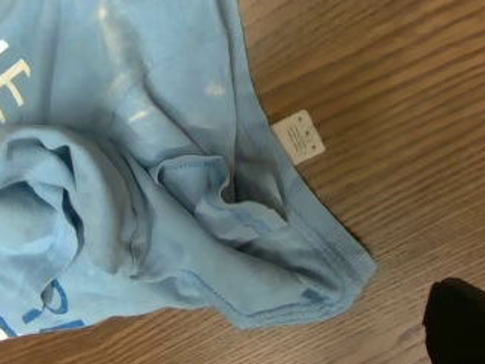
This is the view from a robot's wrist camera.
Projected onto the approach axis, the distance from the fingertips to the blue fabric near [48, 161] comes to 11.7 cm.
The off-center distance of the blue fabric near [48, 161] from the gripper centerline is 6.6 cm left.
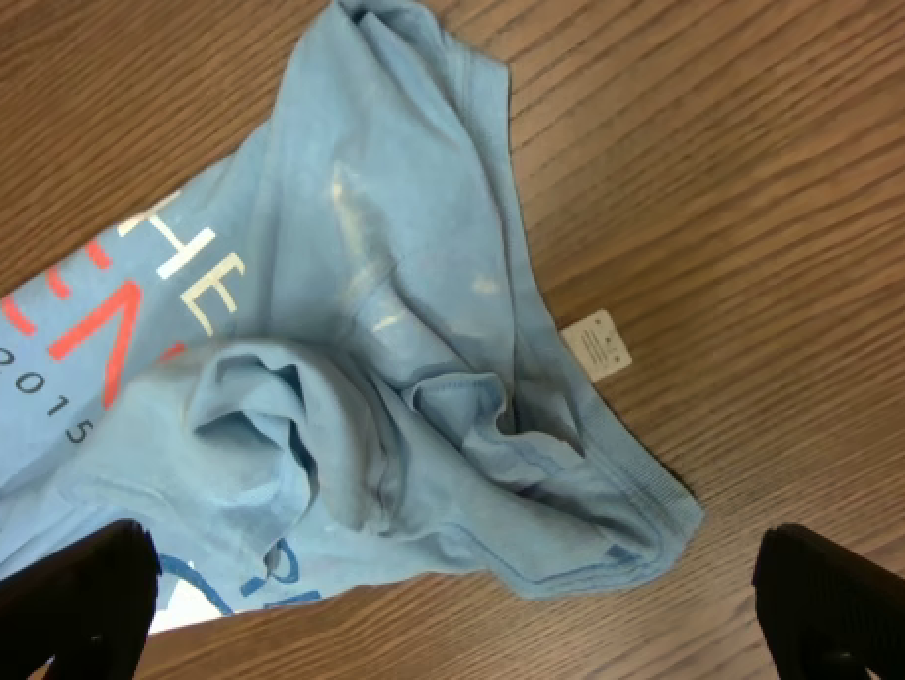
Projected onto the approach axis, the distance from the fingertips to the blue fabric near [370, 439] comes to 12.6 cm.
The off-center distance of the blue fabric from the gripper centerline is 3.2 cm left.
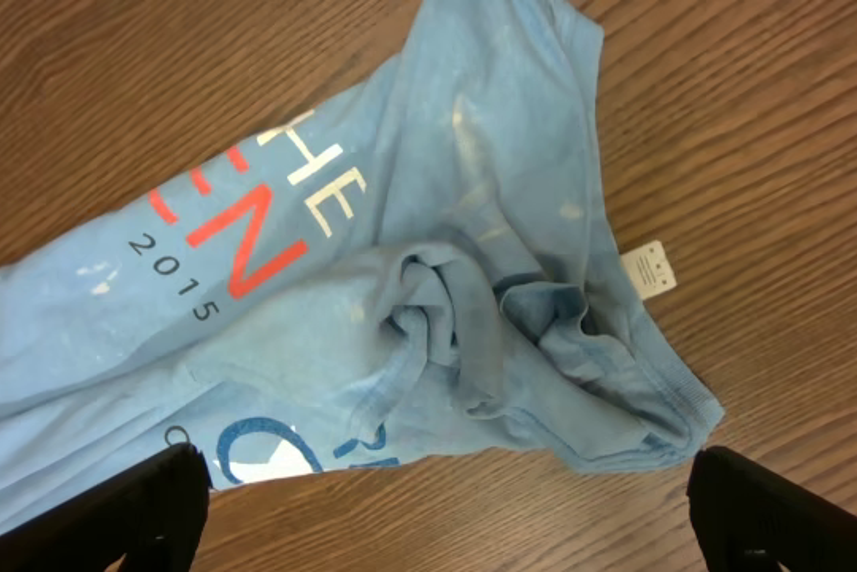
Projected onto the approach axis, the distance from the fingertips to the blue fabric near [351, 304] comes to 14.5 cm.
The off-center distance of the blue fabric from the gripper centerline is 4.6 cm left.
